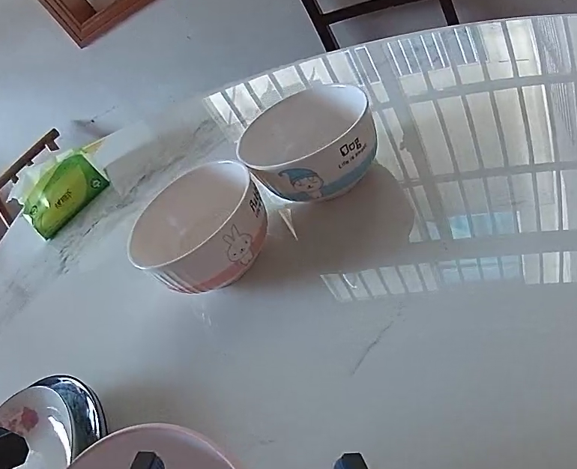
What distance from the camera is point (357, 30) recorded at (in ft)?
3.556

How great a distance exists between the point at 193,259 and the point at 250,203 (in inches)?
2.20

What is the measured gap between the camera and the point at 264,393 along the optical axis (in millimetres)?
269

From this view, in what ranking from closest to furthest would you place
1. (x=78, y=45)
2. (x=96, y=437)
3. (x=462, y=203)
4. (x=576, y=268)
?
(x=576, y=268) < (x=96, y=437) < (x=462, y=203) < (x=78, y=45)

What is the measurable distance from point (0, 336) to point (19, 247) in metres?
0.227

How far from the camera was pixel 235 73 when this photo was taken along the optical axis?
1.253 metres

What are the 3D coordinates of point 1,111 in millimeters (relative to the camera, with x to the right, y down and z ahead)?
(-1076, -546, 1504)

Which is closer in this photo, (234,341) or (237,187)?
(234,341)

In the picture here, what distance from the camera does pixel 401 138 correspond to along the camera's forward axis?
0.392 meters

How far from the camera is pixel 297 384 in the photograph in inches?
10.37

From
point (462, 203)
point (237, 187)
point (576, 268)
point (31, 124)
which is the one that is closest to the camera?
point (576, 268)

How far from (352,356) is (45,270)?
474 mm

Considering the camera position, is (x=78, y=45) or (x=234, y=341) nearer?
(x=234, y=341)

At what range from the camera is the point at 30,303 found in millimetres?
519

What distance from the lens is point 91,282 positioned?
0.469m

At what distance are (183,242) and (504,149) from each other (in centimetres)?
26.9

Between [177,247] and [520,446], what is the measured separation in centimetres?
29.2

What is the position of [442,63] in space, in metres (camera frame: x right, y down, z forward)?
(0.167, -0.193, 0.460)

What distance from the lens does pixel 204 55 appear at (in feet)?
4.034

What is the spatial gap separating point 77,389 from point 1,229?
223.1 centimetres

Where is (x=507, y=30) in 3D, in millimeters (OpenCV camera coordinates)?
(256, -254, 463)

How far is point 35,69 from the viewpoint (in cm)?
134.5

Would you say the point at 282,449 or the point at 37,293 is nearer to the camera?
the point at 282,449
